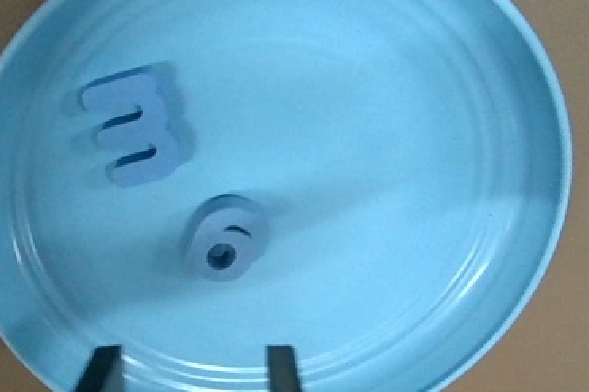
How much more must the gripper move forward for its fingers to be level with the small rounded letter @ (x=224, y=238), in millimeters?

59 millimeters

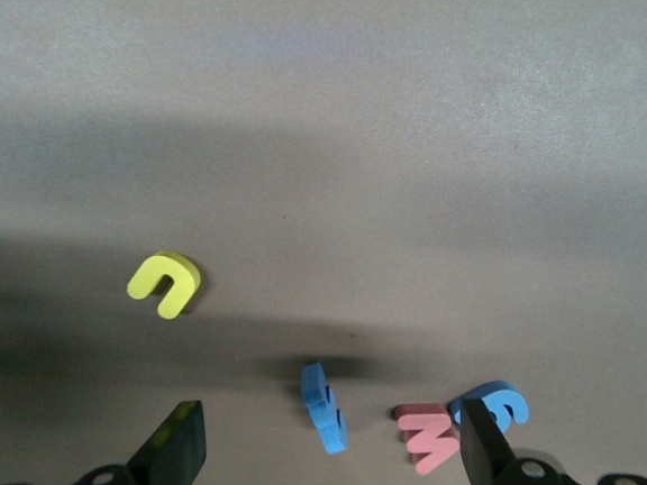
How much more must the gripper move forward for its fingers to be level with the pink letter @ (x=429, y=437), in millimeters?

37 millimeters

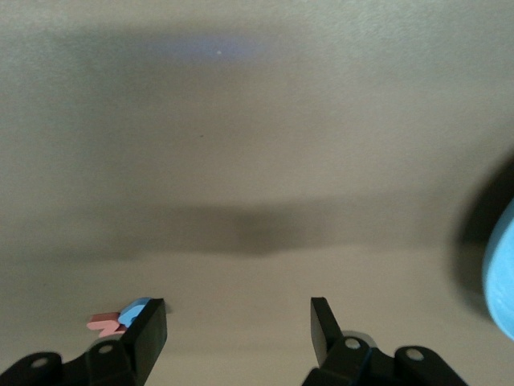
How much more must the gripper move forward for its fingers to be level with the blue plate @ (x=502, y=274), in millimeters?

53 millimeters

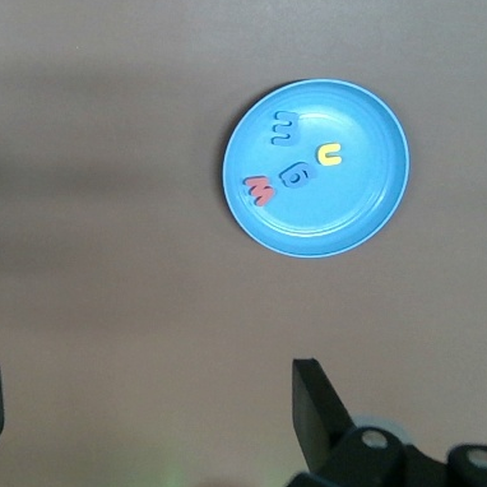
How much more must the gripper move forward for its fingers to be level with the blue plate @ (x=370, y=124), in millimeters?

374 millimeters

